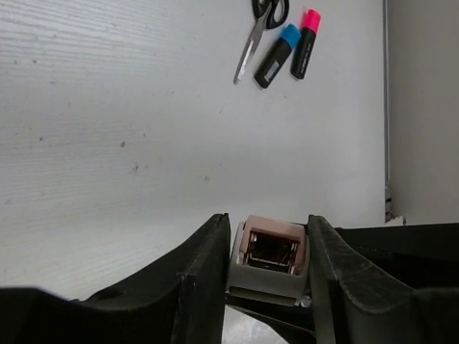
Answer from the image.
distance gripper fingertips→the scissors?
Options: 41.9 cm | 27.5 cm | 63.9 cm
41.9 cm
